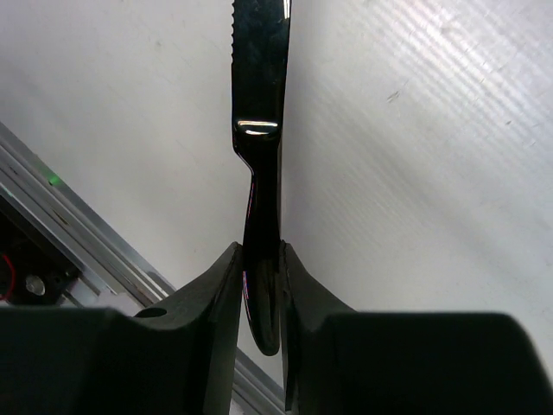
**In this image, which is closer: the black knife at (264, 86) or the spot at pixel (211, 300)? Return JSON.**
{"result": "spot at pixel (211, 300)"}

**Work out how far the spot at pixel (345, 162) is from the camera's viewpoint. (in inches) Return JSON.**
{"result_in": 7.6}

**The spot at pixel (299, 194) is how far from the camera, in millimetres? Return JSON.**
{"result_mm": 208}

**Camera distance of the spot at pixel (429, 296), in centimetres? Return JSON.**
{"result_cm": 20.6}

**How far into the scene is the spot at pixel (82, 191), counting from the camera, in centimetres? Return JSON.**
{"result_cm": 25.5}

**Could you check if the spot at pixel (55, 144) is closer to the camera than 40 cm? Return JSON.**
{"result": true}

